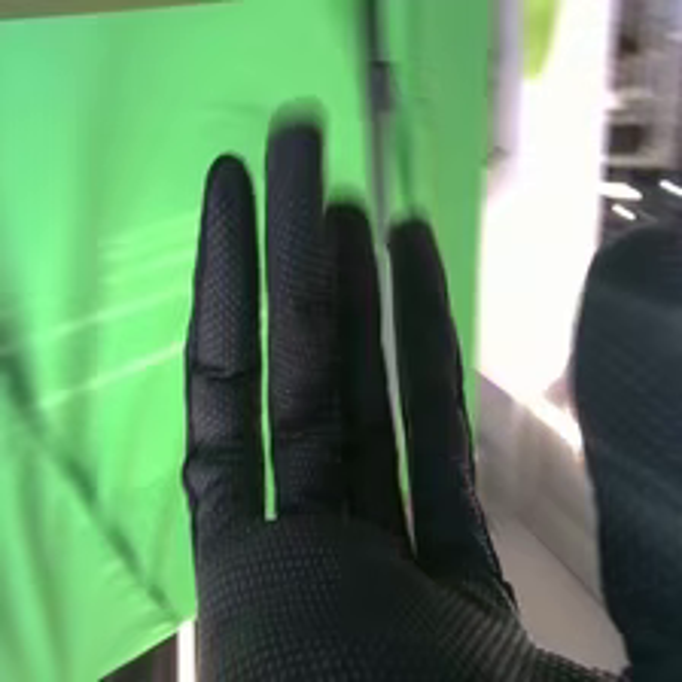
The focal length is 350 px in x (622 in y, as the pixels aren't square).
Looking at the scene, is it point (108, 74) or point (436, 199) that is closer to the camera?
point (108, 74)

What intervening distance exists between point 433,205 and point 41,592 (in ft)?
4.84

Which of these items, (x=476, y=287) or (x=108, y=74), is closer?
(x=108, y=74)

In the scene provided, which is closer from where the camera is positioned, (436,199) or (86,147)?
(86,147)

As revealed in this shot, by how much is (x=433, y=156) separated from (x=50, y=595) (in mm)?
1499

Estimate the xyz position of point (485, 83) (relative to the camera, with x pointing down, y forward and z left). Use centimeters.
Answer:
(-53.0, 126.2, -52.2)

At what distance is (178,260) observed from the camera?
1023 millimetres

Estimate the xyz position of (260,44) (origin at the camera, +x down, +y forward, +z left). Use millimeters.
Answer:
(-480, 991, 243)

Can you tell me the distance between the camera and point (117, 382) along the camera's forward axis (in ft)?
3.36

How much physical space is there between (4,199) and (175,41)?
48.7cm

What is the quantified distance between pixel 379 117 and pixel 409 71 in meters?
0.91

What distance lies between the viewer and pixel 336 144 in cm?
113.0

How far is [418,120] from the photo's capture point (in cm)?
121.2

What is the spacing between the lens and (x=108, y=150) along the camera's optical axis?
0.92 meters

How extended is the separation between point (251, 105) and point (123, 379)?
602 millimetres

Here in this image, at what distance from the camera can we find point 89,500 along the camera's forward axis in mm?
1054

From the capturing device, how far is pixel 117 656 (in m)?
1.16

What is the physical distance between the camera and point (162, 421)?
109.2 centimetres

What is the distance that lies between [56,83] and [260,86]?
20.09 inches

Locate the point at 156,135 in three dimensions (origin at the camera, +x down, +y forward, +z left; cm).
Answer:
(-31.8, 94.9, 52.1)

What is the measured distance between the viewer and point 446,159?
4.158 ft
